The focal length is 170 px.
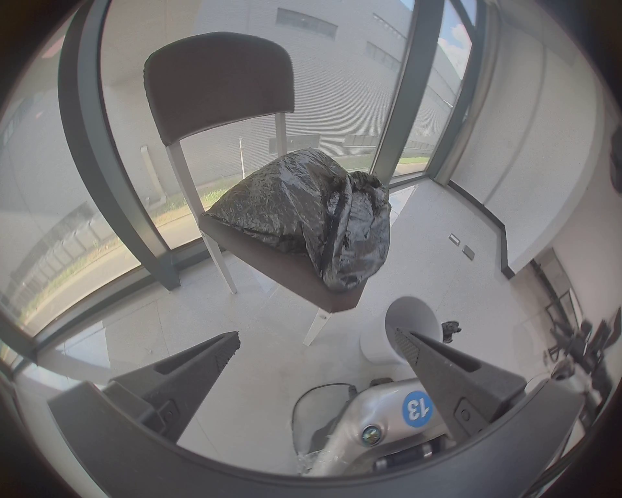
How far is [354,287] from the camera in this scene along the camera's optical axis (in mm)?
239

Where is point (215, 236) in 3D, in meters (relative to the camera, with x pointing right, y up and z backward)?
(-0.190, 0.028, -0.302)

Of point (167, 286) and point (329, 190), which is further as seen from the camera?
point (167, 286)

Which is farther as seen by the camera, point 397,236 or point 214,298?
point 397,236

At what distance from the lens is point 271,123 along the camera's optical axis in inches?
23.33

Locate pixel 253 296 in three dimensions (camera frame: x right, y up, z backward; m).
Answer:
(-0.243, -0.192, -0.662)

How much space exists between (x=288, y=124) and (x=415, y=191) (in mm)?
1556

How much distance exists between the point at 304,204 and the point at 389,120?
3.822 feet

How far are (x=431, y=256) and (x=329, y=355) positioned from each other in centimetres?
91.3

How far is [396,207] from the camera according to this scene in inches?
50.03

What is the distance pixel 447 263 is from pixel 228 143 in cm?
142.1

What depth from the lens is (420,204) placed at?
1.415 m

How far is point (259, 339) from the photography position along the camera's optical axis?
0.558 metres

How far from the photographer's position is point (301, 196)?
28.2 centimetres

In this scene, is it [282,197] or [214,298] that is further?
[214,298]

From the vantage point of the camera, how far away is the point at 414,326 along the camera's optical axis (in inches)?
21.14

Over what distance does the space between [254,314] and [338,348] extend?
352mm

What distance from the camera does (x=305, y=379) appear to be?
49.2 centimetres

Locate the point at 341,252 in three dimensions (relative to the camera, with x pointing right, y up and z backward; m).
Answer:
(0.045, -0.003, -0.254)

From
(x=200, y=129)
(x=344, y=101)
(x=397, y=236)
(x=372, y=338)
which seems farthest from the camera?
(x=397, y=236)

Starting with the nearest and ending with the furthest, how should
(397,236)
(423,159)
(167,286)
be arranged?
(167,286) < (397,236) < (423,159)

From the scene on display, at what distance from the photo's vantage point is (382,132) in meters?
0.989

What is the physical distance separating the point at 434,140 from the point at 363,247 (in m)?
2.425
